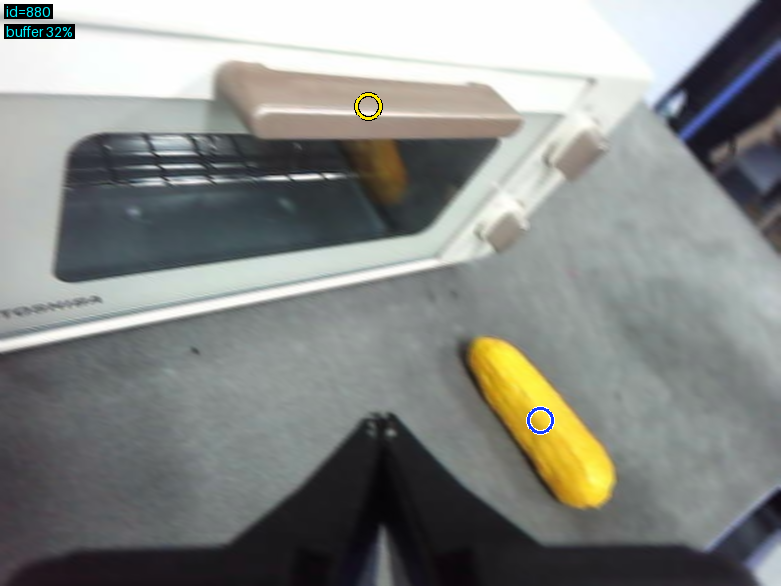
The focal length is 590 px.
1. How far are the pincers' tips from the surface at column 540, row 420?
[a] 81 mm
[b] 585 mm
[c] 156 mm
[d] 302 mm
[d]
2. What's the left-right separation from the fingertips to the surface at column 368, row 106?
left by 5 mm
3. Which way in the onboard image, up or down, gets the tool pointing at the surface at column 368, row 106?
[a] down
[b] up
[b]
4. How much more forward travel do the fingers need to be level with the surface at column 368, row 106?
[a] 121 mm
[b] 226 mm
[a]
